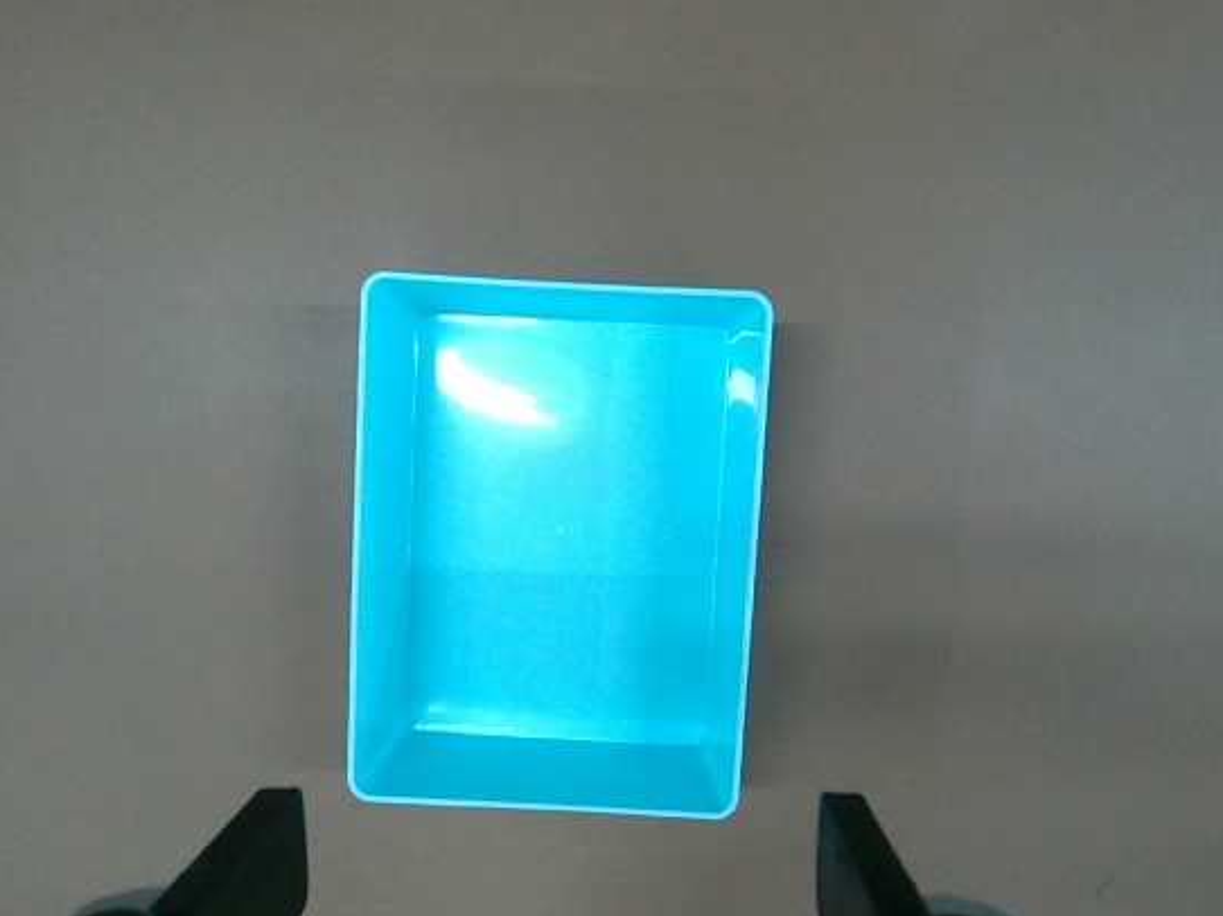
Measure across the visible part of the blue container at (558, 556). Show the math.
Physical size ≈ 24.5 cm
Edge pixels: (352, 536), (756, 557)
Size in pixels = sqrt((756 - 352)^2 + (557 - 536)^2) = 405 px
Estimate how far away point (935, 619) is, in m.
0.630
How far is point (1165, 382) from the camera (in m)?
0.614
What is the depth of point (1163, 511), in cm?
62.3
